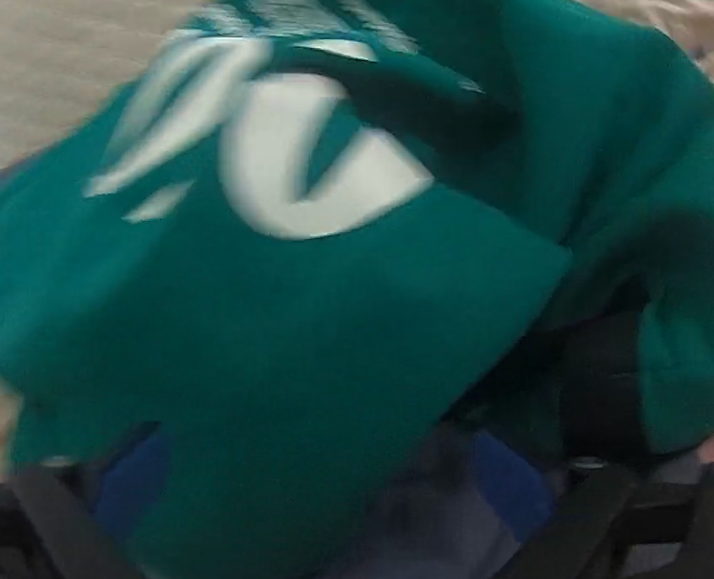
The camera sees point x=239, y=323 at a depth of 17.6 cm.
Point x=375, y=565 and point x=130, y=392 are 10.6 cm apart.
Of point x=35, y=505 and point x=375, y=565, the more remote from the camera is point x=375, y=565.
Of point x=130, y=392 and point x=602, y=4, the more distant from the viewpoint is point x=602, y=4.
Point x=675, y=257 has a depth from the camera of 19.4 cm.
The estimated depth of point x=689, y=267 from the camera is 19.1 cm.
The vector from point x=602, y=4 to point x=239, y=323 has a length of 40.7 cm.
